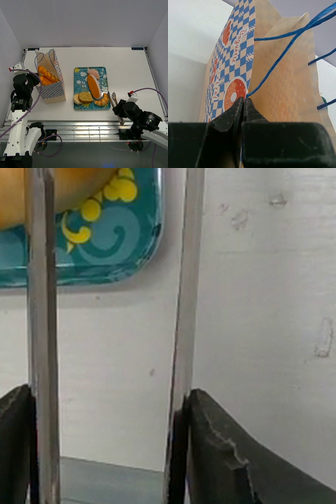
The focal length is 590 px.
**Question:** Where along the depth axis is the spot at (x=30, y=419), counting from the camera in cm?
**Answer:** 13.6

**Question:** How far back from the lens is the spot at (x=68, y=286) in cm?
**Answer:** 24.6

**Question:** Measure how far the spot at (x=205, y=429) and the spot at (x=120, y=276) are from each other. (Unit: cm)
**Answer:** 11.5

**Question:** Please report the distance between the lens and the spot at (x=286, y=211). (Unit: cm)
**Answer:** 21.1

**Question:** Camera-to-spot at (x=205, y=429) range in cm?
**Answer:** 11.6

